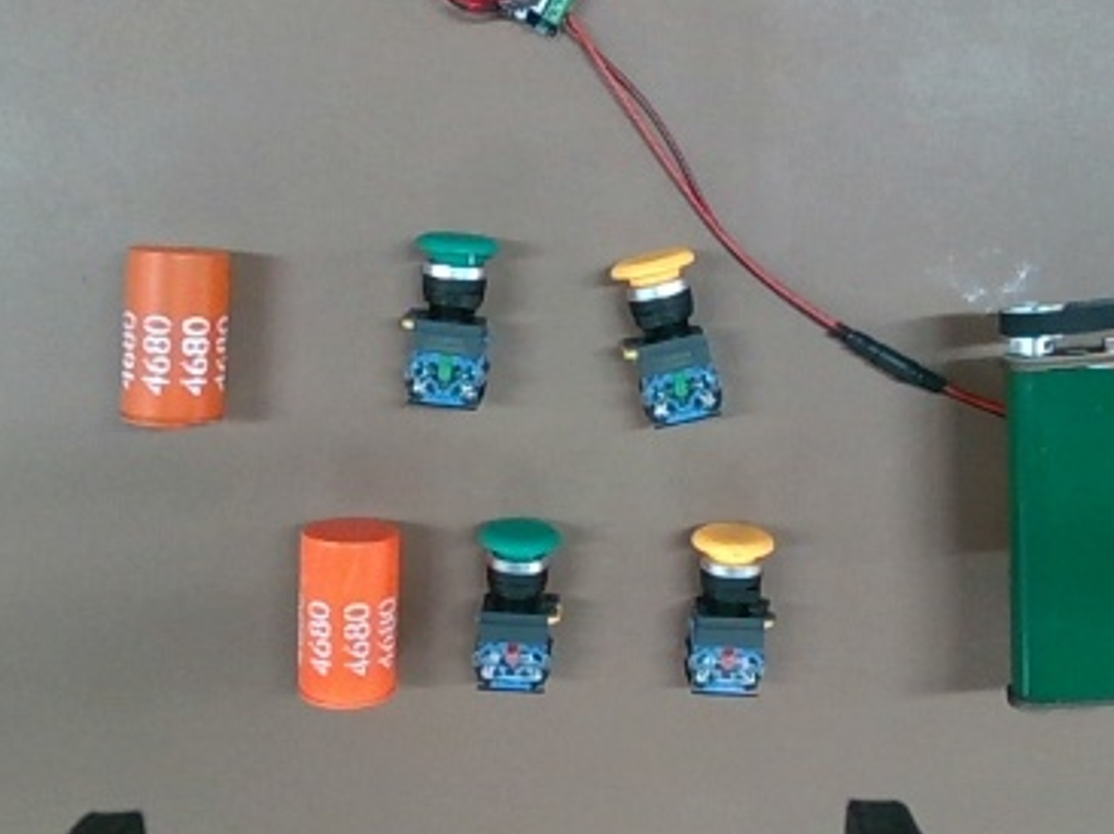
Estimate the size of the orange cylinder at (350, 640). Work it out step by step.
Physical span ≈ 8.7 cm
Endpoints: (350, 518), (350, 707)
Apparent span = 707 - 518 = 189 px
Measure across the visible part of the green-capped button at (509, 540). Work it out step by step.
Physical span ≈ 3.7 cm
Endpoints: (479, 540), (558, 540)
Apparent span = 558 - 479 = 79 px
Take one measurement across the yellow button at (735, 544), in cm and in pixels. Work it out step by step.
Physical span ≈ 3.7 cm
Endpoints: (695, 544), (774, 544)
Apparent span = 774 - 695 = 79 px
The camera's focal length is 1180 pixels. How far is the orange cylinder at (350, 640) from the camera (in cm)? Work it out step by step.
Distance = focal length · physical span / apparent span = 1180 · 8.7 / 189 = 54.3 cm
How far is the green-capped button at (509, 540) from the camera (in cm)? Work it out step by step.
Distance = focal length · physical span / apparent span = 1180 · 3.7 / 79 = 55.3 cm
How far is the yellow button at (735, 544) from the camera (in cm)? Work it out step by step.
Distance = focal length · physical span / apparent span = 1180 · 3.7 / 79 = 55.3 cm
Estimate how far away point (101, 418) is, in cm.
57.3
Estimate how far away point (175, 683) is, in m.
0.593
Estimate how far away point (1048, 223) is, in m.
0.556
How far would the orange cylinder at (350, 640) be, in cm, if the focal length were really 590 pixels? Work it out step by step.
Distance = focal length · physical span / apparent span = 590 · 8.7 / 189 = 27.2 cm
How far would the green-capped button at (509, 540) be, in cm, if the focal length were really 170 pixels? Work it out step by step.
Distance = focal length · physical span / apparent span = 170 · 3.7 / 79 = 8.0 cm
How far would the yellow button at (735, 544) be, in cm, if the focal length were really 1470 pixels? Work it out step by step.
Distance = focal length · physical span / apparent span = 1470 · 3.7 / 79 = 68.8 cm
